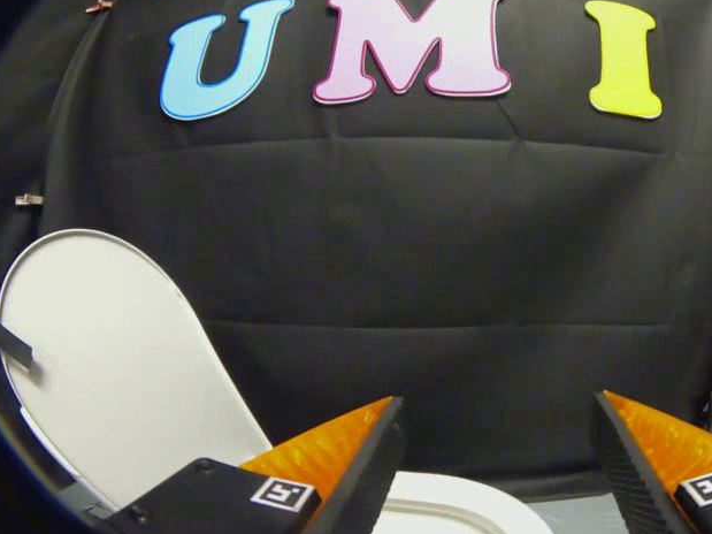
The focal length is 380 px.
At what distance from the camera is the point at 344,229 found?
0.653 m

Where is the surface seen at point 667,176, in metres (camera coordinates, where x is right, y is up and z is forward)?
(0.553, 0.195, 0.495)

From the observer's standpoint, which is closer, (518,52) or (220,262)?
(518,52)

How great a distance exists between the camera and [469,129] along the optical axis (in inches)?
22.50

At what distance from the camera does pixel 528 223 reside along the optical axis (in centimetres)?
57.8

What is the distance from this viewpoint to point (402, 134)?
0.599 meters

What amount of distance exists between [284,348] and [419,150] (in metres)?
0.487

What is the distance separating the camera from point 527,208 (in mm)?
574

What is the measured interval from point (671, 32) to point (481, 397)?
0.966m

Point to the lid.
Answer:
(112,361)

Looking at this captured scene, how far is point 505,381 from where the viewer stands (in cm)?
64.4

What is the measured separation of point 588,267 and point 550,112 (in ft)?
1.077

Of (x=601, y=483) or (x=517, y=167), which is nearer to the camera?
(x=517, y=167)

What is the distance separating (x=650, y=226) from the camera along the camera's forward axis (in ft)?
1.714

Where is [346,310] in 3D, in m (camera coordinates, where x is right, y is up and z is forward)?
(-0.019, -0.088, 0.680)

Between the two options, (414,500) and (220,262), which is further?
(220,262)

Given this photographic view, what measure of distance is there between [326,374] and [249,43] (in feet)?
2.506

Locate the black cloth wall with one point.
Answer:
(468, 282)

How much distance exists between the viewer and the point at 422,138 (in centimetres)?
59.3
